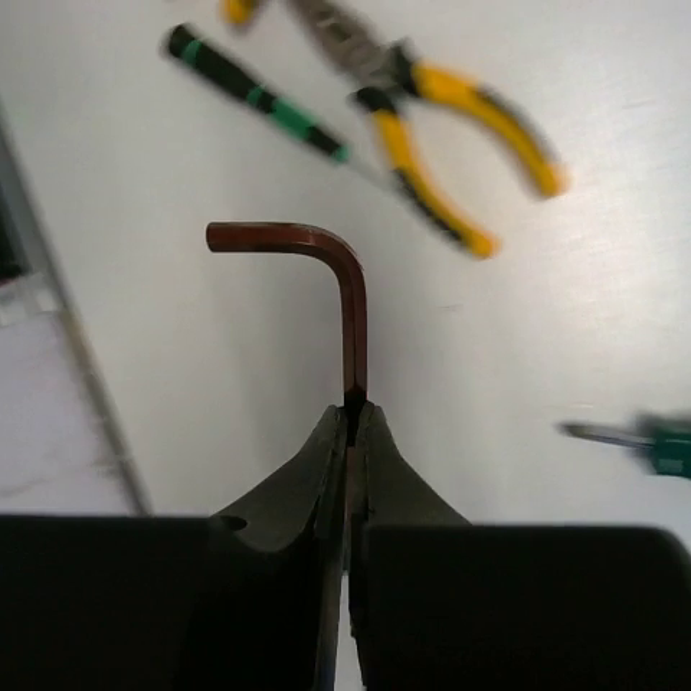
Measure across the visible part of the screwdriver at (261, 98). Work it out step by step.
Actual size ≈ 12.5 cm
Edges: (169, 33), (386, 187)
Size in the image = √((386 - 169)² + (187 - 33)²) = 266 px
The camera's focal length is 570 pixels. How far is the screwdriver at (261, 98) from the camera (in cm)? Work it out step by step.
Distance = focal length · actual size / size in the image = 570 · 12.5 / 266 = 26.8 cm
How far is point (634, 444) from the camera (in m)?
0.269
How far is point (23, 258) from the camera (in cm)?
30.7
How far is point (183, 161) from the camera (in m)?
0.284
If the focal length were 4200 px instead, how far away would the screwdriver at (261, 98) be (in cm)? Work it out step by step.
Distance = focal length · actual size / size in the image = 4200 · 12.5 / 266 = 197.4 cm
